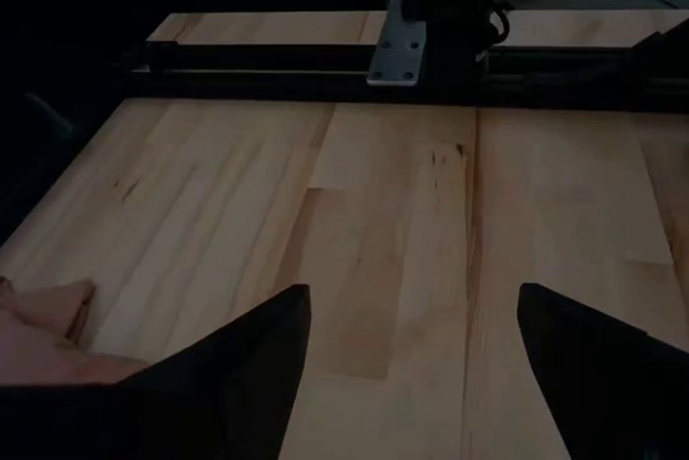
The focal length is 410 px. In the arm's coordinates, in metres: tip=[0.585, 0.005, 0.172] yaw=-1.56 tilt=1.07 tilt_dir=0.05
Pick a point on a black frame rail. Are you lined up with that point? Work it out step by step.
Black frame rail: at (288, 58)
Where the gripper would land if it went straight down: (424, 455)
Offset right in the picture ≈ -0.121 m
Offset up in the picture ≈ 0.389 m
Picture right, in the arm's axes = (cos(yaw), sin(yaw)) = (cos(-1.56), sin(-1.56)) = (0.011, -1.000)
Picture up, in the arm's axes = (-sin(yaw), cos(yaw)) = (1.000, 0.011)
Move = offset right × picture right + offset up × picture up = -0.121 × (0.011, -1.000) + 0.389 × (1.000, 0.011) = (0.388, 0.125) m
New position = tip + move = (0.585, 0.005) + (0.388, 0.125) = (0.973, 0.130) m
Distance to move = √(0.388² + 0.125²) = 0.408 m
Lined up (within 0.02 m)? 0.408 ≥ 0.02, so no
